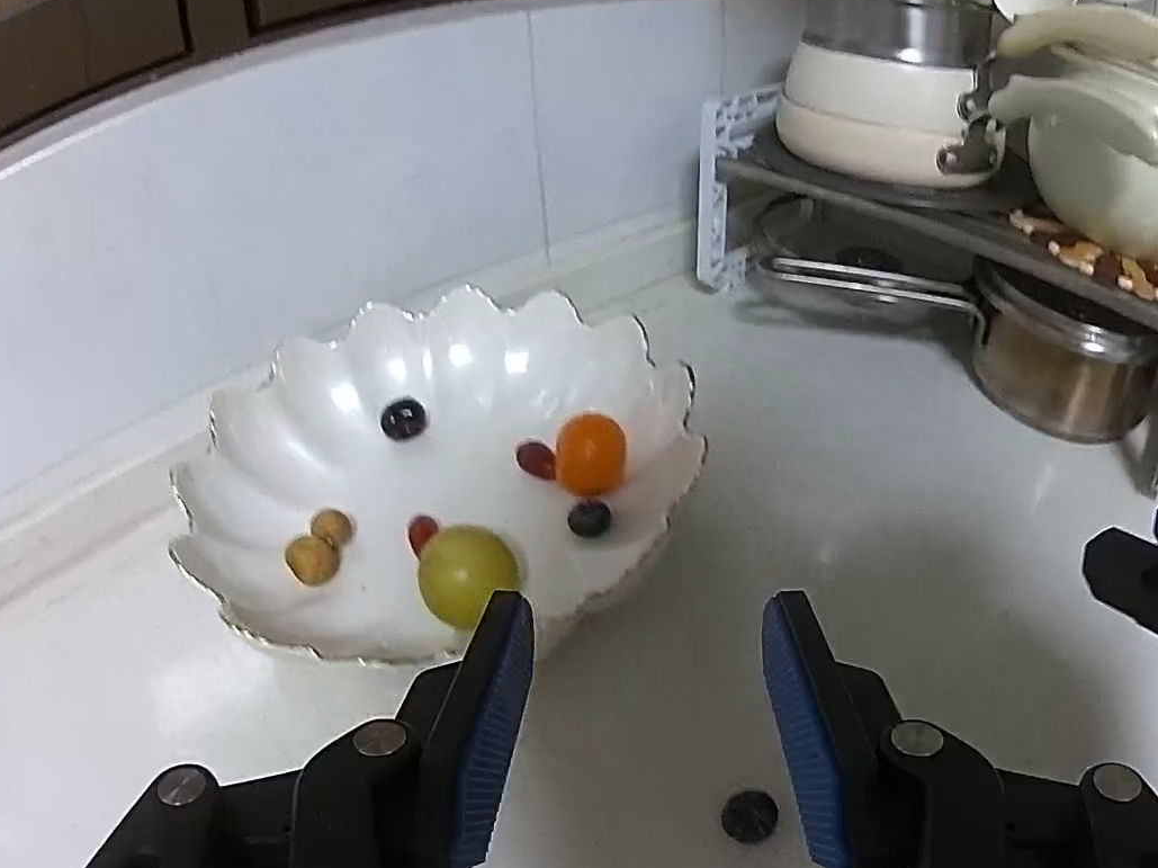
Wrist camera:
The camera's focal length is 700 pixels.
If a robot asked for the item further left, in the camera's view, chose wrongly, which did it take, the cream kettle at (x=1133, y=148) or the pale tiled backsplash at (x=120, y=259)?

The cream kettle.

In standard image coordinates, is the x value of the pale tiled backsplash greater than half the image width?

No.

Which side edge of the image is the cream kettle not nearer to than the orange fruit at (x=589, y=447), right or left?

Left.

